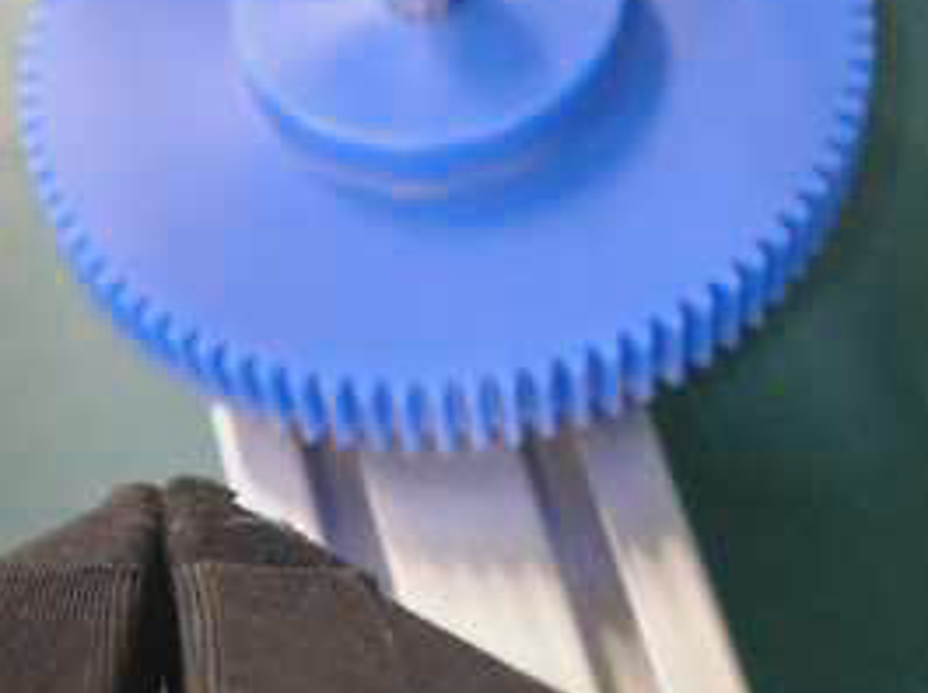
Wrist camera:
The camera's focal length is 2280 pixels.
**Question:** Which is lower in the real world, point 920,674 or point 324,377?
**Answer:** point 920,674

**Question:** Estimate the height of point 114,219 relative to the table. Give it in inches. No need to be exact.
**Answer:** 2

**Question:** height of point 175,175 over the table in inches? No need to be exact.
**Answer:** 2

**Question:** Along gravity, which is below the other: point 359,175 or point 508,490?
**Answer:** point 508,490

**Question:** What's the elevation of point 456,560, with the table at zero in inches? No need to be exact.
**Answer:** 1

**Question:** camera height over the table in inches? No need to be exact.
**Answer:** 12

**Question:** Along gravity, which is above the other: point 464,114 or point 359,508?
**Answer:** point 464,114

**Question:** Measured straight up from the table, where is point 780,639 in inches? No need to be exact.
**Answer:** 0

